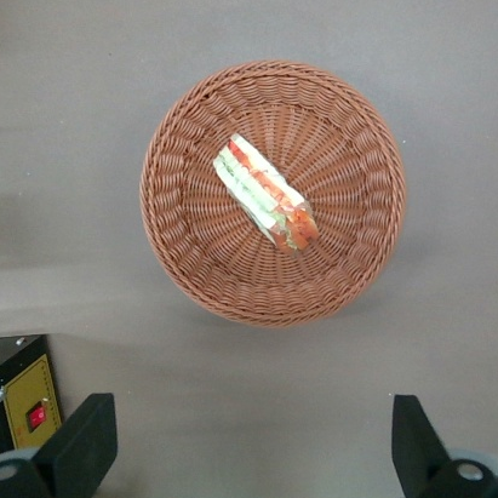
end effector to the sandwich at (263,192) axial: 31cm
fingertip-to-round reddish-brown wicker basket at (182,246) distance: 42cm
